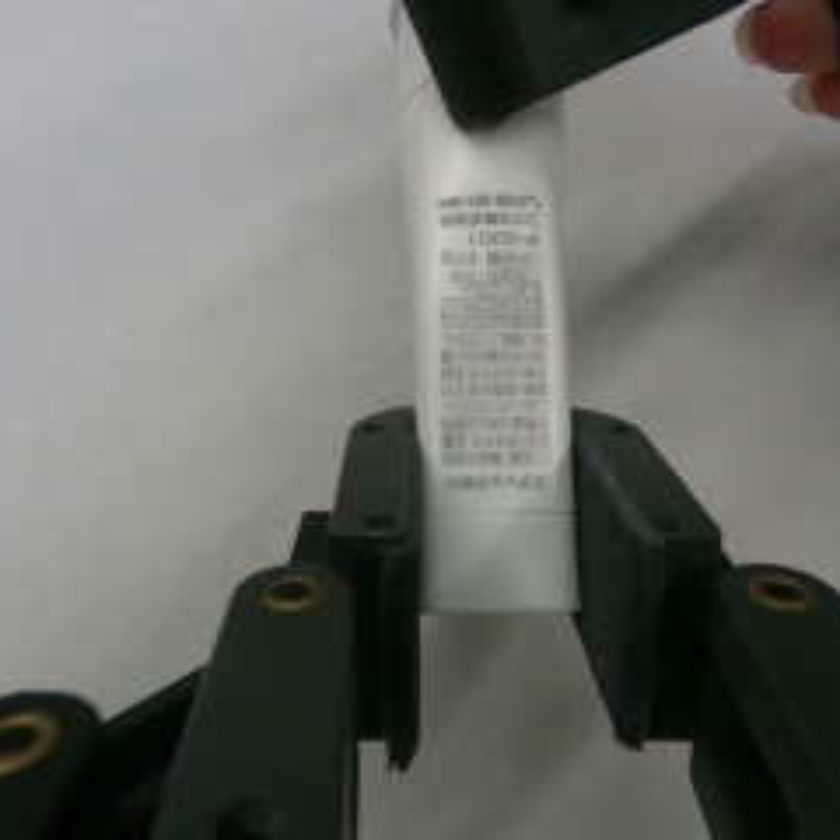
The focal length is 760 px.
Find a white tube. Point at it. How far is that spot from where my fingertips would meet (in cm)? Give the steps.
Where the fingertips would meet: pixel (490, 470), depth ≈ 11.4 cm
White tube: pixel (484, 173), depth ≈ 9.6 cm
Ahead = object depth - fingertip depth = 9.6 - 11.4 = -1.8 cm
Right of the fingertips ≈ -0.2 cm
Down from the fingertips ≈ -3.9 cm
Distance = √(ahead² + right² + down²) = √((-1.8)² + (-0.2)² + (-3.9)²) = 4.3 cm
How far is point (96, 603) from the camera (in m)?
0.128
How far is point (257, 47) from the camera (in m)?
0.230
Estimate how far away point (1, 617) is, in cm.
12.7
